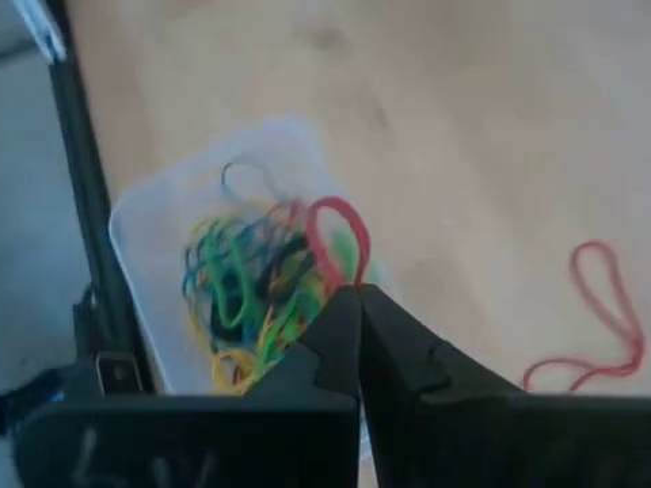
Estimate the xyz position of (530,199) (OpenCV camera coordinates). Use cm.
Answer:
(15.3, -3.3, 33.6)

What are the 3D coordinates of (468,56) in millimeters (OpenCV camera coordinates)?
(121, -159, 378)

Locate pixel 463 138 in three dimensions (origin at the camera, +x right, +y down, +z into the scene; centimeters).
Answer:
(10.9, -8.4, 35.5)

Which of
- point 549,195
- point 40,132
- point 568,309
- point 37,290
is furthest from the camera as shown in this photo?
point 40,132

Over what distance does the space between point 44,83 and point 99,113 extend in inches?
37.33

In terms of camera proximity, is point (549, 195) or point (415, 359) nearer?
point (415, 359)

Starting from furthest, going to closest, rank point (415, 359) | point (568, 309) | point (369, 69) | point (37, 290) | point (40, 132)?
point (40, 132) → point (37, 290) → point (369, 69) → point (568, 309) → point (415, 359)

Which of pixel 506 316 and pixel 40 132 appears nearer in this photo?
pixel 506 316

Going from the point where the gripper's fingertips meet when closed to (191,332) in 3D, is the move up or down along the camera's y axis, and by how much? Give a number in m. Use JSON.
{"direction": "down", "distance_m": 0.046}

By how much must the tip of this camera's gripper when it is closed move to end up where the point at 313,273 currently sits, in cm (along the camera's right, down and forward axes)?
(-1.3, 0.1, 18.3)

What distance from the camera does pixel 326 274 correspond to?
30.3cm

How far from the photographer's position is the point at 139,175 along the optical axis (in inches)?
14.14

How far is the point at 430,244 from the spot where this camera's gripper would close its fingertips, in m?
0.232

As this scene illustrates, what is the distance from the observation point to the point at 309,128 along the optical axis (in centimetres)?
36.5

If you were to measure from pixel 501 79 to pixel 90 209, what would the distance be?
1.160 ft

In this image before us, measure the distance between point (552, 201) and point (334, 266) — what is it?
0.170 meters

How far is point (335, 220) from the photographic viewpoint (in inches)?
13.33

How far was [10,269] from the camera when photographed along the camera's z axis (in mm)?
978

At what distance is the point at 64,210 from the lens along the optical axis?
1.010 meters

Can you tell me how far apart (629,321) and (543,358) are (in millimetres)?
65

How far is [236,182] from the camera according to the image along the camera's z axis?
353mm

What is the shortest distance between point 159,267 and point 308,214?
0.401ft

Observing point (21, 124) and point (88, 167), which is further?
point (21, 124)

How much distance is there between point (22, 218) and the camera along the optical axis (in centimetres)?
101.4

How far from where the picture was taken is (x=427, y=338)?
8.0cm

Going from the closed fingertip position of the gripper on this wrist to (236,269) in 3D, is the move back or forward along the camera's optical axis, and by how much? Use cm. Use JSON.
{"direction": "forward", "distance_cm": 20.2}

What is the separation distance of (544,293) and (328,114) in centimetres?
21.4
